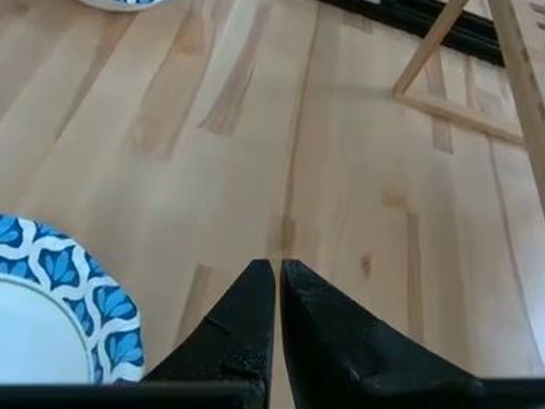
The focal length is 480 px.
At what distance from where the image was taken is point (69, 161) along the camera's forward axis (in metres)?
0.354

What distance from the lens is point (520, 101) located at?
29.4 cm

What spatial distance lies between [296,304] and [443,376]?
0.033 metres

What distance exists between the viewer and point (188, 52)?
0.475m

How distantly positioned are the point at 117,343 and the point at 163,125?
212mm

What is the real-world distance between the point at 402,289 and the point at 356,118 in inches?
7.54

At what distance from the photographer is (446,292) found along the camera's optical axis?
393 millimetres

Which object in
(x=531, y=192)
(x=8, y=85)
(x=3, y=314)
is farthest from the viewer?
(x=531, y=192)

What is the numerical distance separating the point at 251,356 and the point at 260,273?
1.35 inches

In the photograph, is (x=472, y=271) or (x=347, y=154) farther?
(x=347, y=154)

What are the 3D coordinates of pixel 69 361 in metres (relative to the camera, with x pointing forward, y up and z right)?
(0.268, -0.091, -0.118)

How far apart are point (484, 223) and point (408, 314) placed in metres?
0.143

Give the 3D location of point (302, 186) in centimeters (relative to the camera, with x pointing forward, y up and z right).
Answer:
(41.4, 1.5, 2.5)

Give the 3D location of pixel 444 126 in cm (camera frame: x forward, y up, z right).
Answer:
(52.9, 8.4, 18.6)

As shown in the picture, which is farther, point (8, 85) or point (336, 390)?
point (8, 85)

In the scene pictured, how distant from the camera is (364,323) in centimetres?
7.7

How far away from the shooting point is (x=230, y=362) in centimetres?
6.2

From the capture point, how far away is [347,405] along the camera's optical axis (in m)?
0.066

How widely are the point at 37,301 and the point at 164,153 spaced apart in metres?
0.159

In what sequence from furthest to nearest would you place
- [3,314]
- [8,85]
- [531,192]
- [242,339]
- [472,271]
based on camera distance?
1. [531,192]
2. [472,271]
3. [8,85]
4. [3,314]
5. [242,339]

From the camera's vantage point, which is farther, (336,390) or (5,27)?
(5,27)

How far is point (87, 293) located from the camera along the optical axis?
0.265m

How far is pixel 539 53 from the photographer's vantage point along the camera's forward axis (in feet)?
1.008
